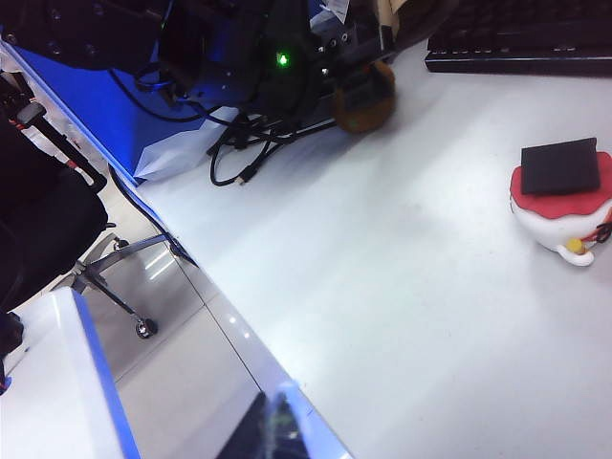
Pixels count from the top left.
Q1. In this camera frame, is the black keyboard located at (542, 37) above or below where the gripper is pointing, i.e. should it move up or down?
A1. up

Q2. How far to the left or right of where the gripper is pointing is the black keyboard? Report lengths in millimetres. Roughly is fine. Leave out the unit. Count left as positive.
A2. -186

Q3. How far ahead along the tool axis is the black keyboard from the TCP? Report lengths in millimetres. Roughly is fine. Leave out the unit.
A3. 316

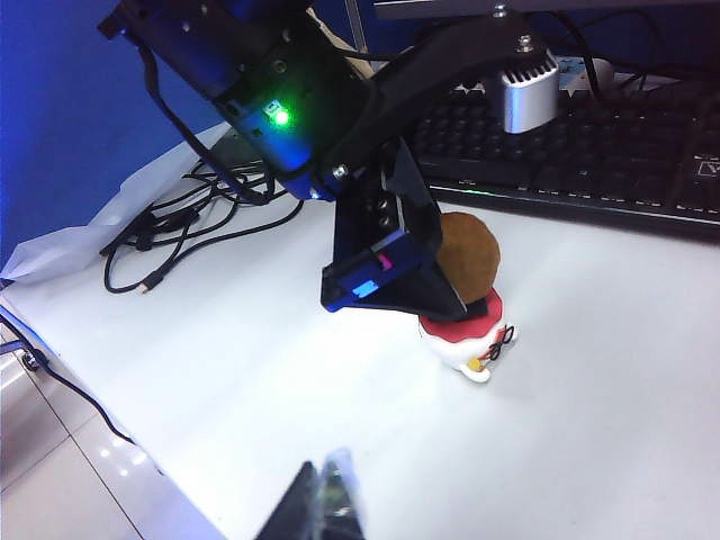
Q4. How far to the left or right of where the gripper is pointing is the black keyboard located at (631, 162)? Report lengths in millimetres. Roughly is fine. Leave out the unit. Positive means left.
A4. -199

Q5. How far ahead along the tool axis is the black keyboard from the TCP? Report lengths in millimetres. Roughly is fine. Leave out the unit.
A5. 308

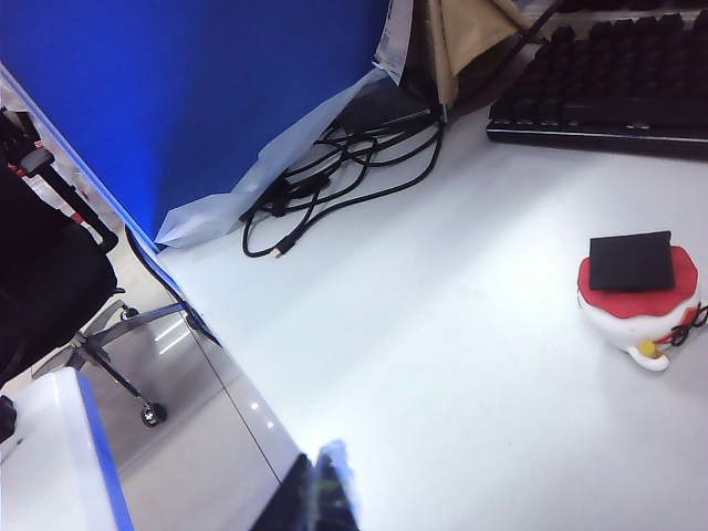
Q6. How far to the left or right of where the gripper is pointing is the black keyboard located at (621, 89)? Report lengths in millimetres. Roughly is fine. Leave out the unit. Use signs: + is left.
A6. -195

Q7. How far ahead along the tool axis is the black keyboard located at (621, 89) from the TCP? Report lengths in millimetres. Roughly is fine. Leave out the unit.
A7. 329

